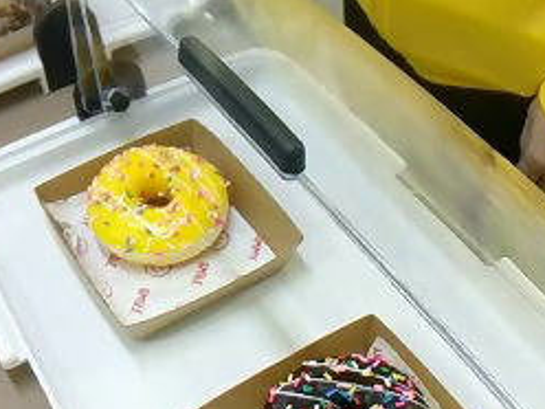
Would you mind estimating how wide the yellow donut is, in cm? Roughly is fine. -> 9
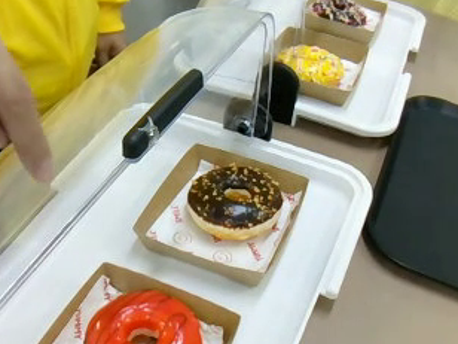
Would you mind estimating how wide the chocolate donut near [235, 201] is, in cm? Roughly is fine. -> 9
